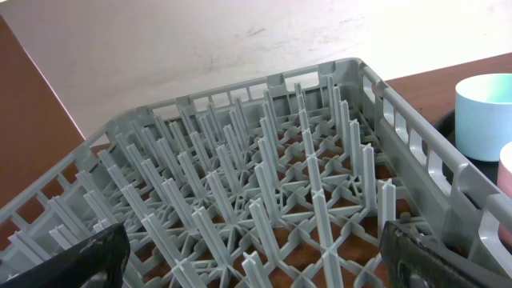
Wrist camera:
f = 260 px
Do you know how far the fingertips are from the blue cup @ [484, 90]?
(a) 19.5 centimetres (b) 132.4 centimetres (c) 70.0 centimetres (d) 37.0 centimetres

(d)

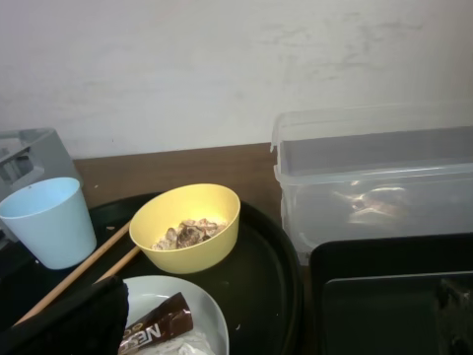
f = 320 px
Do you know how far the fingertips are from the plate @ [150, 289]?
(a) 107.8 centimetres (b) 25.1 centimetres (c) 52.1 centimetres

(b)

